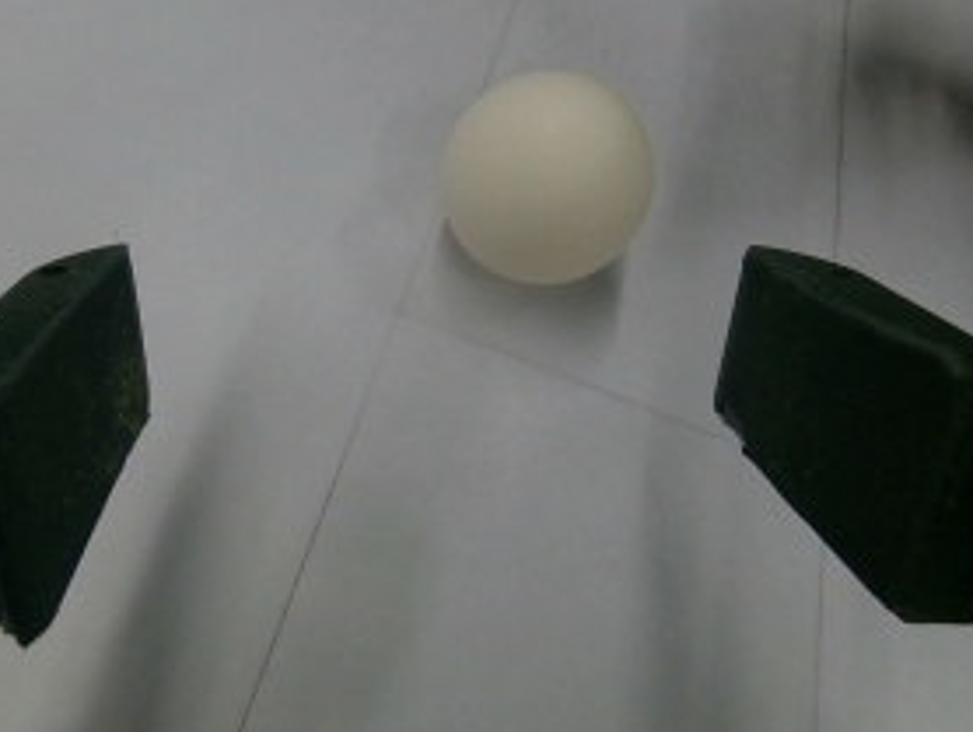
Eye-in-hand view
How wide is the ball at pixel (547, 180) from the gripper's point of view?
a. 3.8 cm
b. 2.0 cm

a.

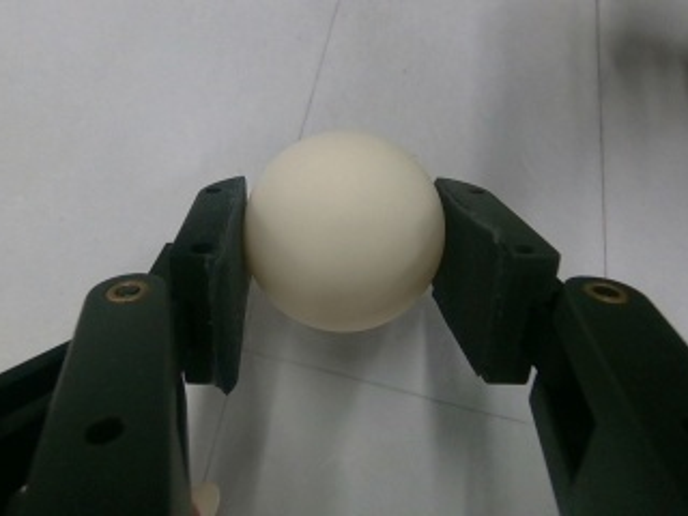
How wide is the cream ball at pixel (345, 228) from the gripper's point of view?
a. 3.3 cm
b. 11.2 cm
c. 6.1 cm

a.

